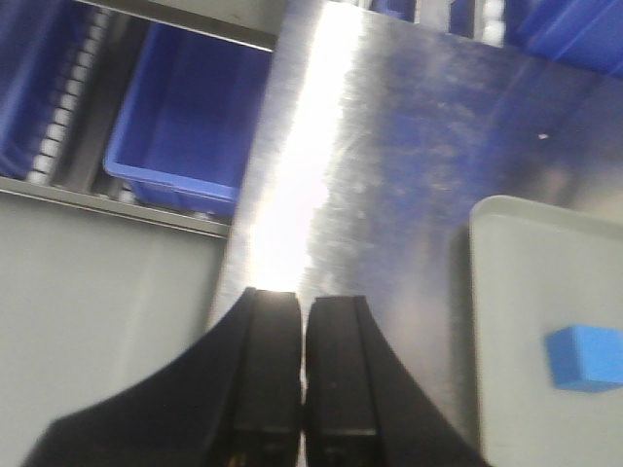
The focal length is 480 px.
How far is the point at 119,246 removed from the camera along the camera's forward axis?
107.1 centimetres

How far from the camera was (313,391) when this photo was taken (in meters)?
0.084

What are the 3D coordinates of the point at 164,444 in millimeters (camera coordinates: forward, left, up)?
(60, 17, -29)

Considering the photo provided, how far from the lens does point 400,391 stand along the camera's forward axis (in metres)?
0.081

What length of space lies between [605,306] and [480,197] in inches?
4.45

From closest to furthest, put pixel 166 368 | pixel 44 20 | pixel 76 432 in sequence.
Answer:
1. pixel 76 432
2. pixel 166 368
3. pixel 44 20

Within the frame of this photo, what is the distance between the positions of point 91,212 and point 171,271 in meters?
0.214

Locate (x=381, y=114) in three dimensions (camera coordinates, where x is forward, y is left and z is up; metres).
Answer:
(0.404, -0.064, 0.083)

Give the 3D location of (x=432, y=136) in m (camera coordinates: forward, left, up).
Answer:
(0.404, -0.107, 0.064)

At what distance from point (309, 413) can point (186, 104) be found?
97.1cm

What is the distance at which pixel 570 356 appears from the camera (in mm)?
265

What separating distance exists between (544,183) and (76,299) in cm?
94.1

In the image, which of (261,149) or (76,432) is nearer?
(76,432)

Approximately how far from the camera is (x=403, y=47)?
0.446 m

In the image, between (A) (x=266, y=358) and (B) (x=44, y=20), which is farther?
(B) (x=44, y=20)

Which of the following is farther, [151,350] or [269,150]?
[151,350]

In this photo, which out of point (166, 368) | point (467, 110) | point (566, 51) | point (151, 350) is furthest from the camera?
point (151, 350)

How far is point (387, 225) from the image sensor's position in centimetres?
35.8

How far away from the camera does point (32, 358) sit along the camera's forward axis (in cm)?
97.2

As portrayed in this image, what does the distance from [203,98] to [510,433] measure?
868 mm

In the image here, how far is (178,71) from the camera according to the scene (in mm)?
1014

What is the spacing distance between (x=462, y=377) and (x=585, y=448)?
7.8cm

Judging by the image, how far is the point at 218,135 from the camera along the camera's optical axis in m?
0.969
